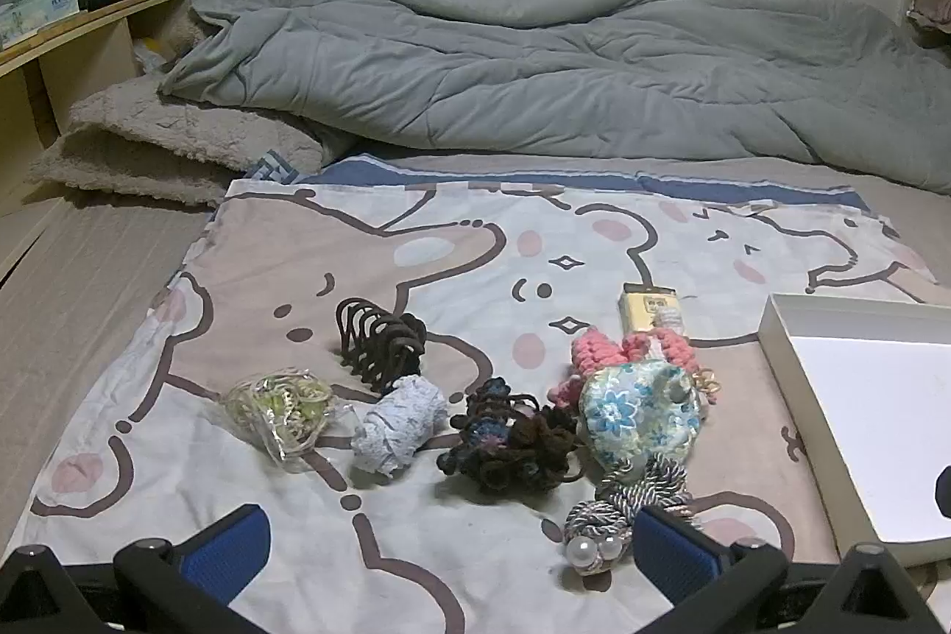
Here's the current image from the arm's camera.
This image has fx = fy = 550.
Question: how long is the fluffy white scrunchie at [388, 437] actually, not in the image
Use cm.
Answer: 7.8 cm.

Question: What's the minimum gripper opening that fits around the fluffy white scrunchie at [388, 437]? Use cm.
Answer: 4.2 cm.

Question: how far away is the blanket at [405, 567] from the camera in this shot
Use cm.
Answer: 33.2 cm.

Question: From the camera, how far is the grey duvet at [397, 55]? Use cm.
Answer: 74.8 cm.

